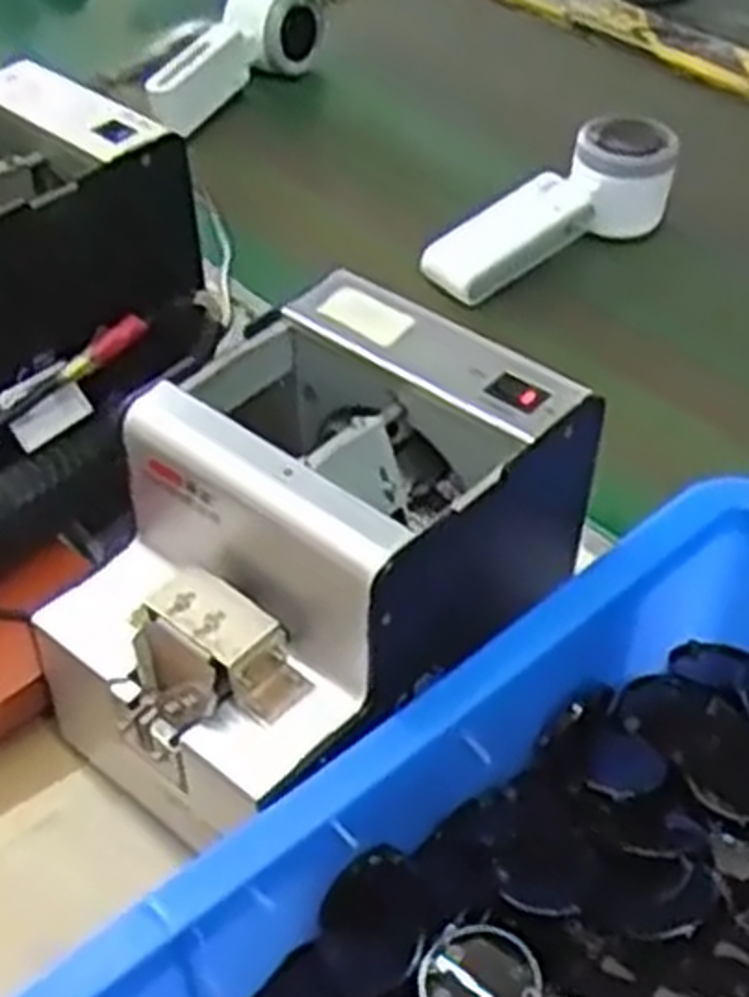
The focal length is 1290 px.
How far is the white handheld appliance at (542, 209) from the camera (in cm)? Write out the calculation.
Edge pixels: (457, 301), (675, 131)
Physical span ~ 16.1 cm
Apparent span = sqrt((675 - 457)**2 + (301 - 131)**2) = 276 px
Depth = focal length * physical span / apparent span = 1290 * 16.1 / 276 = 75.3 cm
